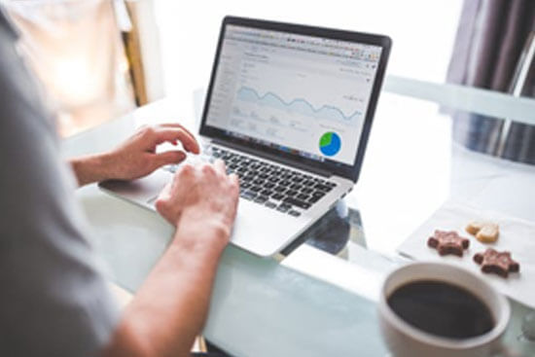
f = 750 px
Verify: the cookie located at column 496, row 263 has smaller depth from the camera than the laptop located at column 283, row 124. yes
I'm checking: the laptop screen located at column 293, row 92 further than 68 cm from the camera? yes
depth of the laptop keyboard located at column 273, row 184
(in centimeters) 115.7
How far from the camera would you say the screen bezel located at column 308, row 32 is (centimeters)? 121.6
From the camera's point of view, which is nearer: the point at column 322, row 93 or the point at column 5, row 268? point at column 5, row 268
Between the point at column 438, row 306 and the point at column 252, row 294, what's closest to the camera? point at column 438, row 306
